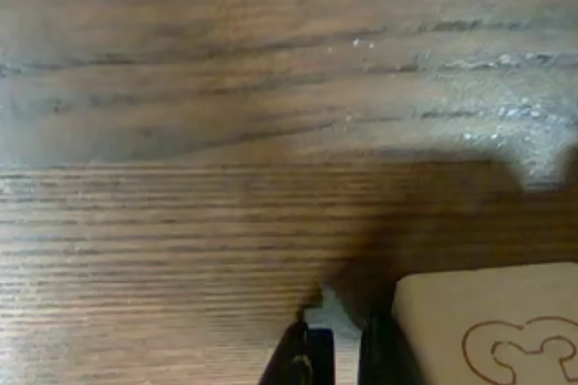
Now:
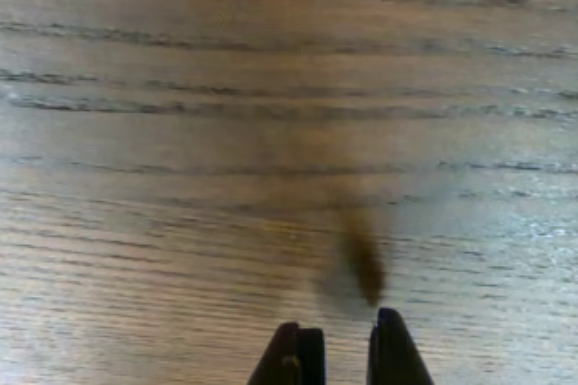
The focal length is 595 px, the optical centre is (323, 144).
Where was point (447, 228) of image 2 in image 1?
[70, 155]
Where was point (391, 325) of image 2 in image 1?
on the gripper
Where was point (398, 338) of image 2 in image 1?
on the gripper
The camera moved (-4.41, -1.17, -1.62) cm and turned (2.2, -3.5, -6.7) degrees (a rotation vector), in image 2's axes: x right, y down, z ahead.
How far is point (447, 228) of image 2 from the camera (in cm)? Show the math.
Match in image 1: (70, 155)
Lens distortion: small
Without the rotation = (70, 155) rotated by (-2.2, 3.5, 6.7) degrees = (111, 150)
Disparity in x = 111 - 447 = -336 px
Pixels from centre = 111 - 323 = -212 px
Depth = (focal length × move right - pixels from centre × move ahead) / disparity = (595 × (-4.41) - (-212) × (-1.62)) / (-336) = (-2623.95 - 343.44) / (-336) = -2967.39 / (-336) = 8.8 cm
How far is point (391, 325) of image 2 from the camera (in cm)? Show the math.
Match in image 1: it moves with the camera, so can't triangulate
Depth ≈ 8.8 cm
